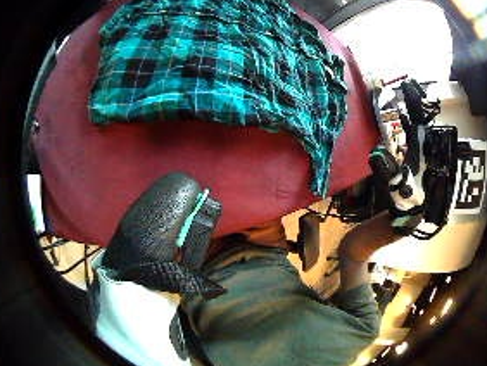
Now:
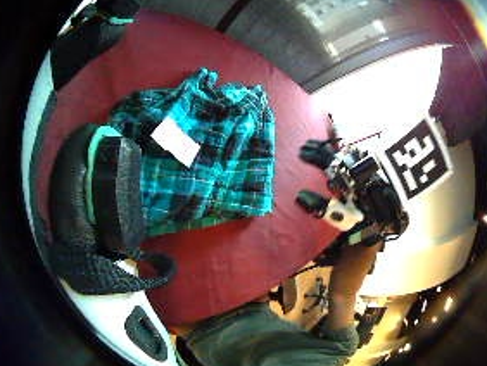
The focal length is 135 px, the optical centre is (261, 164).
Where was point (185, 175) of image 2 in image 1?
moved
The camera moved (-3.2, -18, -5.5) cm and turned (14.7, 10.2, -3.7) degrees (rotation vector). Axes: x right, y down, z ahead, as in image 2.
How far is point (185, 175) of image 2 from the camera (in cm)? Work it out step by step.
Match in image 1: it moved, so can't triangulate
Depth: about 15.6 cm
